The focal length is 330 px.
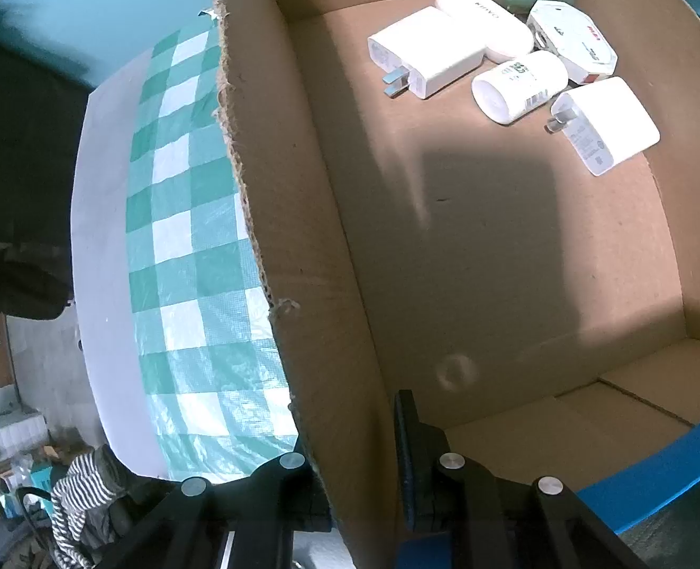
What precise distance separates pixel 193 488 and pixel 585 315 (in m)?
0.20

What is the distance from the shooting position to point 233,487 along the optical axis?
69 millimetres

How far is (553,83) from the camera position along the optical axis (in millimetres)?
132

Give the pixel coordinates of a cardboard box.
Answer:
(291, 222)

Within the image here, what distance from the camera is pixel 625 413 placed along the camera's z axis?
10.1 cm

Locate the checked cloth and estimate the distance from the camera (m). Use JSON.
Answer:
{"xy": [185, 233], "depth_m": 0.197}

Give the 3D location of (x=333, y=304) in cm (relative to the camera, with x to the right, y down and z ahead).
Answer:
(-0.6, 0.7, 11.0)

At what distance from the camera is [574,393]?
0.469ft

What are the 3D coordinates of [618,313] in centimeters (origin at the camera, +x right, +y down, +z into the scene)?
(16.0, 1.3, 14.5)

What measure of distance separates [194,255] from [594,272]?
24.6 centimetres

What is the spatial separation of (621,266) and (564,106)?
3.98 inches

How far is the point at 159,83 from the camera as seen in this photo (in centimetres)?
21.0

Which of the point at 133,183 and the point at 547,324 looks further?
the point at 133,183

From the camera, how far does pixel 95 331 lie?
0.21 meters

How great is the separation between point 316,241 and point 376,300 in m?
0.07

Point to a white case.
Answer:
(482, 15)

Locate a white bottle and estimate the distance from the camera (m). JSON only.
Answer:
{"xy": [519, 84], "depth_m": 0.131}

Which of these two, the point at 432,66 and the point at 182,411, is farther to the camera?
the point at 182,411

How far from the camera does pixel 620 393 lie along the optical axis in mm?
120

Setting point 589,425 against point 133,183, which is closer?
point 589,425

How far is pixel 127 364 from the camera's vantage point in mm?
203
